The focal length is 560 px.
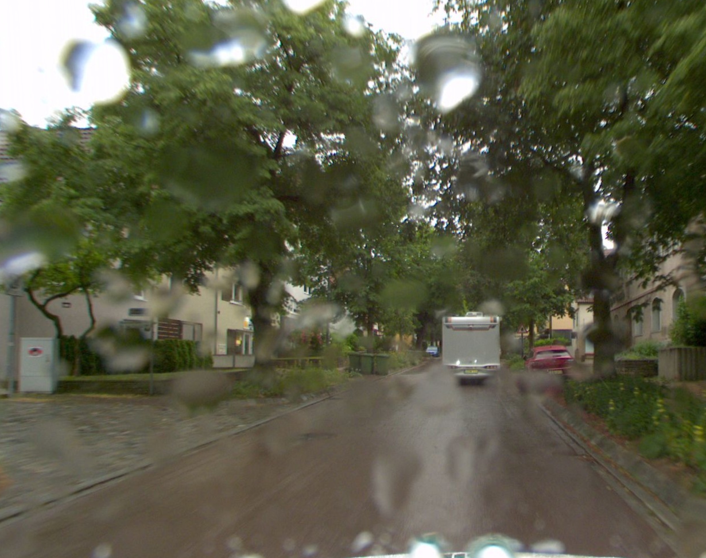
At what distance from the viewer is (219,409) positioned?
13.7 m

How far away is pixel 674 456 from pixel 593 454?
1628 millimetres

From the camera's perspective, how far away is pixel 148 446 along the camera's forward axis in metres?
9.29

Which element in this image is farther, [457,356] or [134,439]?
[457,356]

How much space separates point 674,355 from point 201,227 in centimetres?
1537

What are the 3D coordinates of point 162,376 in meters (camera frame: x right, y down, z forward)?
(-6.19, 3.35, 20.17)

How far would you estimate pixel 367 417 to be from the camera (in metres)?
11.9

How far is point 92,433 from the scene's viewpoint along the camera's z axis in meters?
10.7

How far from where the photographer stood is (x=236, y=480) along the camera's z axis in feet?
21.9

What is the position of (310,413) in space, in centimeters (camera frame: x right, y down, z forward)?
(-90, 311, 1307)

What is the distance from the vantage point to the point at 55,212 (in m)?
14.6

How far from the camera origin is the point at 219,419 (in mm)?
12206

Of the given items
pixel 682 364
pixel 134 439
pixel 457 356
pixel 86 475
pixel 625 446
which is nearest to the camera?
pixel 625 446

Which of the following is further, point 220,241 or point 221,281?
point 221,281

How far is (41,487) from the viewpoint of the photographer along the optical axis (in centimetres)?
675

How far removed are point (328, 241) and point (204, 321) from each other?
17150mm

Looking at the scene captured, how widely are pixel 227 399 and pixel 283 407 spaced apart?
4.68 feet

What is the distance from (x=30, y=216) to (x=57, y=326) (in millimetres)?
8358

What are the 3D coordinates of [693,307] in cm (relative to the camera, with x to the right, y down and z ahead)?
(1198, 90, 1771)

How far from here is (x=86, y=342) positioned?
68.4 ft

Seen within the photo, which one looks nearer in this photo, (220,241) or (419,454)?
(419,454)

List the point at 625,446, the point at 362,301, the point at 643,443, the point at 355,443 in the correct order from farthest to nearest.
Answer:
the point at 362,301 > the point at 355,443 > the point at 625,446 > the point at 643,443

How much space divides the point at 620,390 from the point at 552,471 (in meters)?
3.39
